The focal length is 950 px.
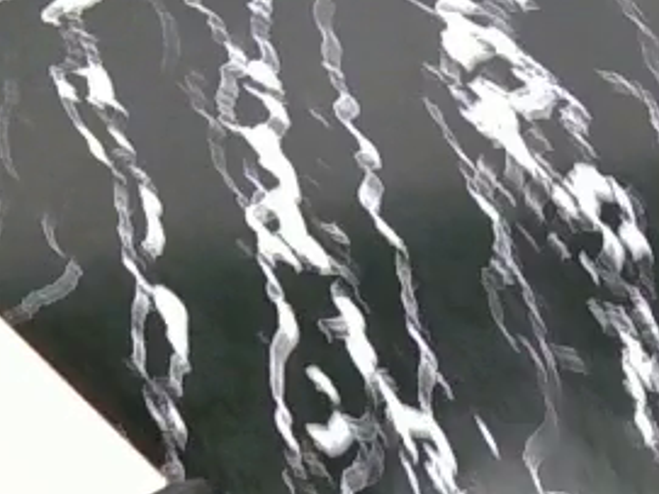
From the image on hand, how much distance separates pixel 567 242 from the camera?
0.401 m

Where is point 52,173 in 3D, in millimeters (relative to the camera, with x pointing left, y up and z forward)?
(107, 27, 407)

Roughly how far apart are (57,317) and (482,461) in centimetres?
17.5

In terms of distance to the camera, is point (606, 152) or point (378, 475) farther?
point (606, 152)

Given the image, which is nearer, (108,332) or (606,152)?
(108,332)

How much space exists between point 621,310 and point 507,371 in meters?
0.057

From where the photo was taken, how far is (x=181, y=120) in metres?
0.415

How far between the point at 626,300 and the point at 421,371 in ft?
0.307

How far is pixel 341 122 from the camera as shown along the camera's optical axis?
41.6 centimetres

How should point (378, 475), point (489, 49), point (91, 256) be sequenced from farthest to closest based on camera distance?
1. point (489, 49)
2. point (91, 256)
3. point (378, 475)

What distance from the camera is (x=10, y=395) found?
336 millimetres

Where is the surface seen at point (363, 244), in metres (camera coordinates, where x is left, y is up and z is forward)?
(-0.015, 0.001, 0.399)

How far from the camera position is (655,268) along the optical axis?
397 millimetres

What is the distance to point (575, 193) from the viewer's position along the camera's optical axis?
0.407 m

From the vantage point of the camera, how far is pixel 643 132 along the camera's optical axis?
416mm

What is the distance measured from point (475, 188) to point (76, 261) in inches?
6.41

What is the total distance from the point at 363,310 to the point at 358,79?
3.97 inches

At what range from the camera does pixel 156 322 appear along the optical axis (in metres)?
0.389

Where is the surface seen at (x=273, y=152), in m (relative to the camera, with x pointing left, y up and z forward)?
(0.021, 0.038, 0.411)

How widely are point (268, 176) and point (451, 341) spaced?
0.331 ft

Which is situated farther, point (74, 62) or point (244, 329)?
point (74, 62)

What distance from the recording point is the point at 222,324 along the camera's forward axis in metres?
0.389

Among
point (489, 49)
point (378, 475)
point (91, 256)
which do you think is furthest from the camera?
point (489, 49)
